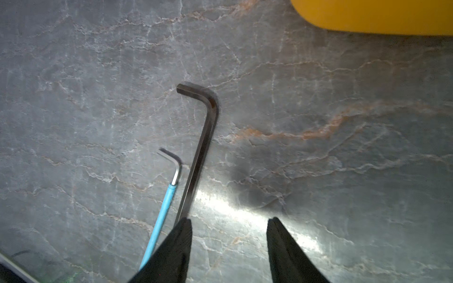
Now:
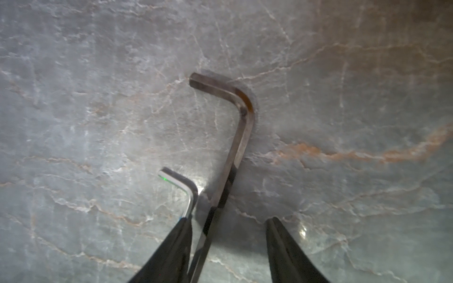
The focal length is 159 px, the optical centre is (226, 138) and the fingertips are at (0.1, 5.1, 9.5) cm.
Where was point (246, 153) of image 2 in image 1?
[214, 136]
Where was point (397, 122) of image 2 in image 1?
[309, 111]
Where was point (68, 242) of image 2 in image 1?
[96, 205]
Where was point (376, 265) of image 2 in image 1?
[304, 215]
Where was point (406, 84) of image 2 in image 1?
[313, 86]
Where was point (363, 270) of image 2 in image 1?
[295, 219]
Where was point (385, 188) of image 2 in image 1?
[305, 157]
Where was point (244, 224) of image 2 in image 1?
[213, 187]
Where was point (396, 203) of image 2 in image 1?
[313, 168]
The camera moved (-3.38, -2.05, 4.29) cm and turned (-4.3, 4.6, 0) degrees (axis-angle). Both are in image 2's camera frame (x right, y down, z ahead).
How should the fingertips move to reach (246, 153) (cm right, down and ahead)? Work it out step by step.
In image 1: (214, 136)
Lens distortion: small
With the camera's turn undone = (214, 136) rotated by (4.3, -4.6, 0) degrees = (201, 124)
Disparity in x = 201 - 246 = -45 px
Pixels from centre = 201 - 226 = -25 px
Depth = (focal length * move right - pixels from centre * move ahead) / disparity = (159 * (-3.38) - (-25) * 4.29) / (-45) = (-537.42 - (-107.25)) / (-45) = -430.17 / (-45) = 9.6 cm
Right of the camera = (x - centre x) * depth / focal length = (246 - 226) * 9.6 / 159 = 1.2 cm
Down from the camera = (y - centre y) * depth / focal length = (153 - 138) * 9.6 / 159 = 0.9 cm
From the fingertips = (right, down, depth) - fingertips = (1.2, 0.9, 9.6) - (0.1, 5.1, 9.5) = (1.1, -4.2, 0.1) cm
Between the fingers? no
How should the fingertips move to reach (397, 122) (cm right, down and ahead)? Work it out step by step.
In image 1: (309, 111)
Lens distortion: small
With the camera's turn undone = (309, 111) rotated by (4.3, -4.6, 0) degrees = (294, 100)
Disparity in x = 294 - 397 = -103 px
Pixels from centre = 294 - 226 = 68 px
Depth = (focal length * move right - pixels from centre * move ahead) / disparity = (159 * (-3.38) - 68 * 4.29) / (-103) = (-537.42 - 291.72) / (-103) = -829.14 / (-103) = 8.0 cm
Right of the camera = (x - centre x) * depth / focal length = (397 - 226) * 8.0 / 159 = 8.6 cm
Down from the camera = (y - centre y) * depth / focal length = (122 - 138) * 8.0 / 159 = -0.8 cm
From the fingertips = (right, down, depth) - fingertips = (8.6, -0.8, 8.0) - (0.1, 5.1, 9.5) = (8.5, -5.9, -1.5) cm
Between the fingers? no
